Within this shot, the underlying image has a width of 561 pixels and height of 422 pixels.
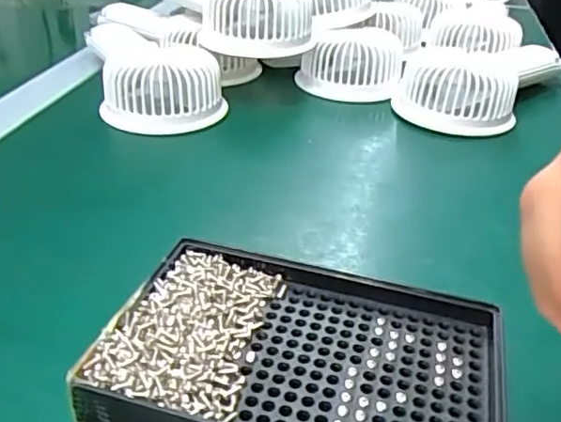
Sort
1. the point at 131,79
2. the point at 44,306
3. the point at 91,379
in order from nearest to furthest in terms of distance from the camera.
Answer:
the point at 91,379 < the point at 44,306 < the point at 131,79

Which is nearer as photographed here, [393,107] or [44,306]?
[44,306]

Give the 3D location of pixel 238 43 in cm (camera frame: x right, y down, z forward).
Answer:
(-3.0, -11.9, 41.8)

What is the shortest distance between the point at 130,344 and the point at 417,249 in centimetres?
15.9

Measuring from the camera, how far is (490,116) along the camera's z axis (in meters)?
0.41

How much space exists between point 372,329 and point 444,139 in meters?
0.22

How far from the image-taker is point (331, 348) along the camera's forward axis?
222mm

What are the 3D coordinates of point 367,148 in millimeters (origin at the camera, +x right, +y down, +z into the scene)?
(59, -42, 398)

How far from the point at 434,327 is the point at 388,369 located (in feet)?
0.10

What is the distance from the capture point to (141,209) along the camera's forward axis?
1.074ft

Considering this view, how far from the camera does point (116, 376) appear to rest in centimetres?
19.6

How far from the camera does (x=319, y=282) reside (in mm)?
251

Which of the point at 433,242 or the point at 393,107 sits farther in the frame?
the point at 393,107

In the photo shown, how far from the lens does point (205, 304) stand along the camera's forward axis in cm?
23.1

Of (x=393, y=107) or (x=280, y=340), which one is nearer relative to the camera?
(x=280, y=340)

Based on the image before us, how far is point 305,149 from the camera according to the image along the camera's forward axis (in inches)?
15.55

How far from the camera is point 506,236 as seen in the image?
313 mm

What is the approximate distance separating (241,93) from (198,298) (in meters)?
0.27

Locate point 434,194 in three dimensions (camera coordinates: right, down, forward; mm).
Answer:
(92, -10, 352)

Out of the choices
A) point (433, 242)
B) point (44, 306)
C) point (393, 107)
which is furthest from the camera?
point (393, 107)

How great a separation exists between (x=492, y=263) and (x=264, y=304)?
0.403 ft

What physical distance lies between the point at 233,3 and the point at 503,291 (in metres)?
0.27

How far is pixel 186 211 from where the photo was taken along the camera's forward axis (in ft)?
1.07
